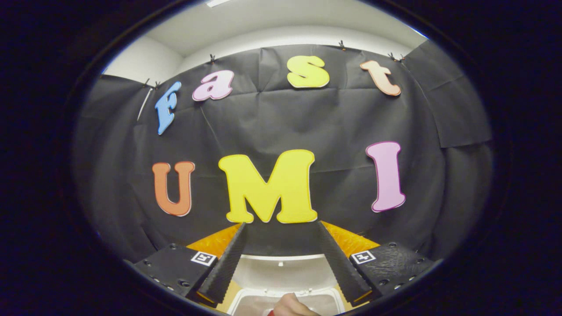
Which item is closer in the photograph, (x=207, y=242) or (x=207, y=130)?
(x=207, y=242)

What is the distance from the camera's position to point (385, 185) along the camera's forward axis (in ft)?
1.378

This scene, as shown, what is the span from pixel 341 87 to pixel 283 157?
1.436ft

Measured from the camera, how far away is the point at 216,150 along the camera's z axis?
0.520 metres

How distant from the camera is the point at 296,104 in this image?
513mm

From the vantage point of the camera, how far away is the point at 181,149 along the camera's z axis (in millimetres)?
534

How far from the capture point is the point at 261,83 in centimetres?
53.1

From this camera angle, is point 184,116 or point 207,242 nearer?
point 207,242

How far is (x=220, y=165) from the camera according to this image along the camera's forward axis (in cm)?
51.0

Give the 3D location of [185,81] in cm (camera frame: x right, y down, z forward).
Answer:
(-59.7, -56.5, 55.4)

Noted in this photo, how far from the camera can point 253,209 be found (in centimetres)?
48.7

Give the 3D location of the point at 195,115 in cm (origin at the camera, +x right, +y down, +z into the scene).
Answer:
(-42.4, -26.0, 54.5)

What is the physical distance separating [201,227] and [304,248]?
0.460 m

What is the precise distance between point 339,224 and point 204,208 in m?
0.552

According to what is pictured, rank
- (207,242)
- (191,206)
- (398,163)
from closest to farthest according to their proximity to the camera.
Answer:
(207,242) < (398,163) < (191,206)

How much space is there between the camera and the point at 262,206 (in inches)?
19.21

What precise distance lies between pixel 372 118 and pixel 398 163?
233 millimetres

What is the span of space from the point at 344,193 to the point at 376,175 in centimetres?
14.9

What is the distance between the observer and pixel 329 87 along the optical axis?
49.9 centimetres

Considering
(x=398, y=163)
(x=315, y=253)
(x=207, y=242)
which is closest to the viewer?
(x=207, y=242)

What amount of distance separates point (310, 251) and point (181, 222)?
0.615 metres

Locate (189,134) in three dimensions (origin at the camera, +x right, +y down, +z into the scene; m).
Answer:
(-0.436, -0.154, 0.540)
